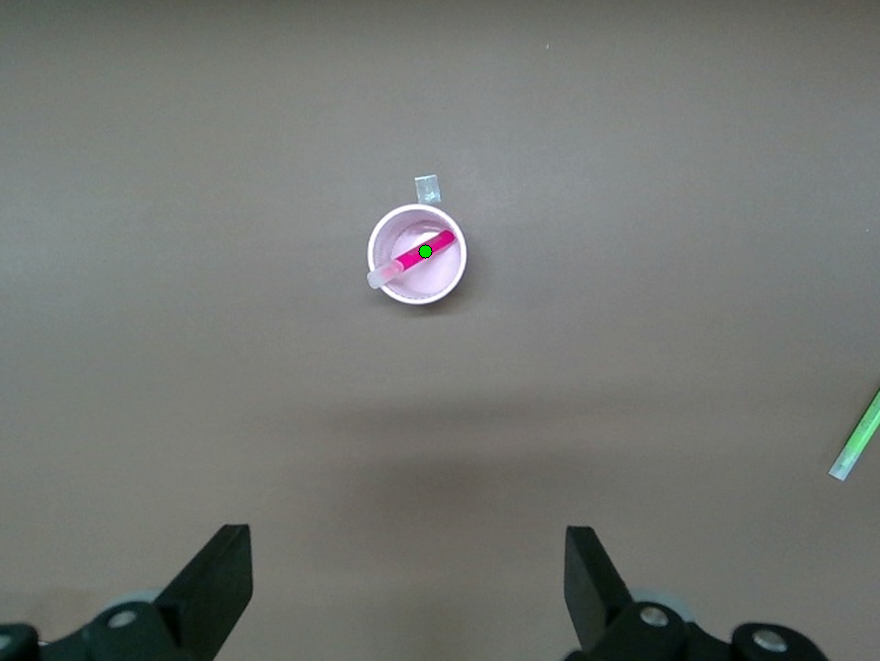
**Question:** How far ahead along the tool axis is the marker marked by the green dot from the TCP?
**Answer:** approx. 37 cm

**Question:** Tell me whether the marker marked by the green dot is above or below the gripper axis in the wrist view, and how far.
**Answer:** 11 cm up

